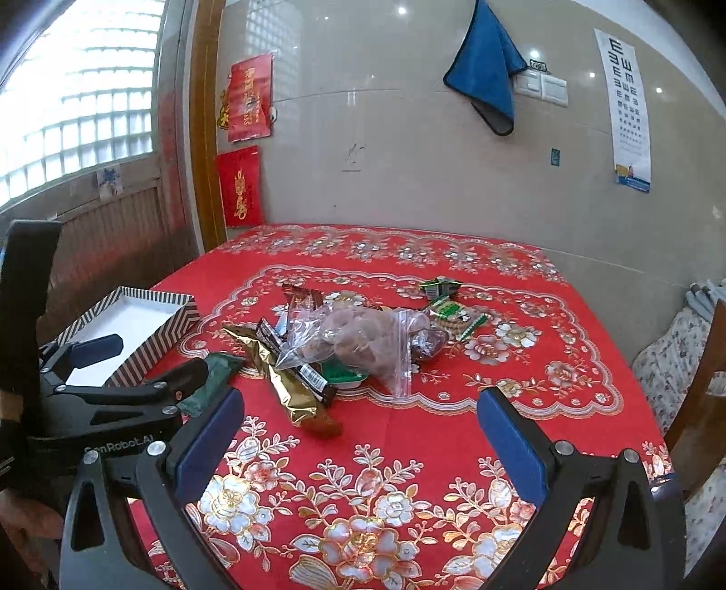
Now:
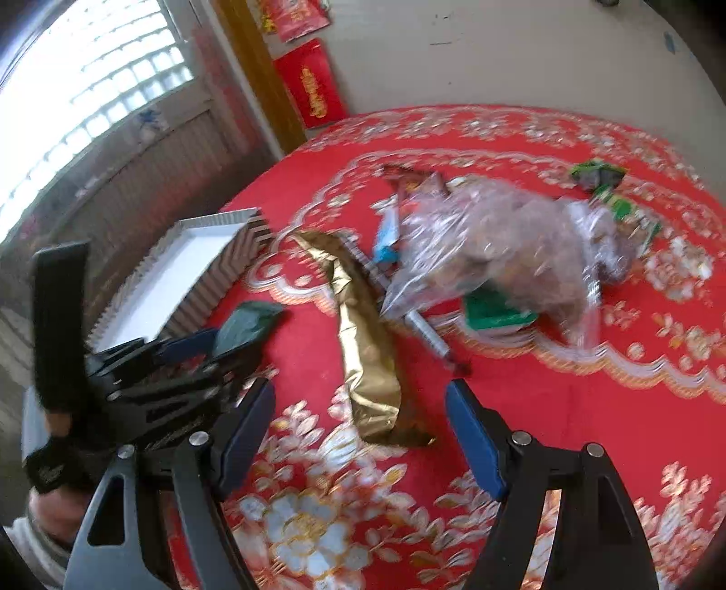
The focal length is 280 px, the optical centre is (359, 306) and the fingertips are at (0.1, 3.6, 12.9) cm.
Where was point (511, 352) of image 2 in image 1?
[353, 397]
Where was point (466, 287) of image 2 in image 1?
[321, 358]
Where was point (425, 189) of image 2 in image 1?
[305, 303]
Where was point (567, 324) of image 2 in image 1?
[389, 382]
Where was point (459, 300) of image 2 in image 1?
[320, 365]
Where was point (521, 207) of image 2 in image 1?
[360, 315]
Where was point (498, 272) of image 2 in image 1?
[338, 351]
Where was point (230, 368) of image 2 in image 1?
[177, 386]
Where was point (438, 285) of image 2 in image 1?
[305, 355]
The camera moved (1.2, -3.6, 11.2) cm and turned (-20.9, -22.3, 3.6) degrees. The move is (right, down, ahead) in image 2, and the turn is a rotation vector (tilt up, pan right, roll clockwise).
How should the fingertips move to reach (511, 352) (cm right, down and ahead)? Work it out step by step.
Match in image 1: (353, 397)
Lens distortion: large, but it mostly cancels out here
With the camera's turn undone = (353, 397) rotated by (20.9, 22.3, -3.6) degrees = (468, 290)
Disparity in y = 290 - 352 = -62 px
Pixels from centre = 290 - 306 = -16 px
Depth = (focal length * move down - pixels from centre * move ahead) / disparity = (280 * (-3.6) - (-16) * 11.2) / (-62) = (-1008 - (-179.2)) / (-62) = -828.8 / (-62) = 13.4 cm
Right of the camera ~ 8.2 cm
Down from the camera ~ 2.5 cm
From the fingertips = (right, down, depth) - fingertips = (8.2, 2.5, 13.4) - (0.1, 3.6, 12.9) = (8.1, -1.1, 0.5) cm
Would the fingertips close on that exact spot? no
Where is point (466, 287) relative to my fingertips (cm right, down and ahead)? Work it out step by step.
Match in image 1: (321, 358)
Lens distortion: too large to triangulate
Depth by eye ~ 11.9 cm
Right of the camera ~ 4.8 cm
Down from the camera ~ -0.8 cm
From the fingertips = (right, down, depth) - fingertips = (4.8, -0.8, 11.9) - (0.1, 3.6, 12.9) = (4.7, -4.4, -1.0) cm
Would the fingertips close on that exact spot? no
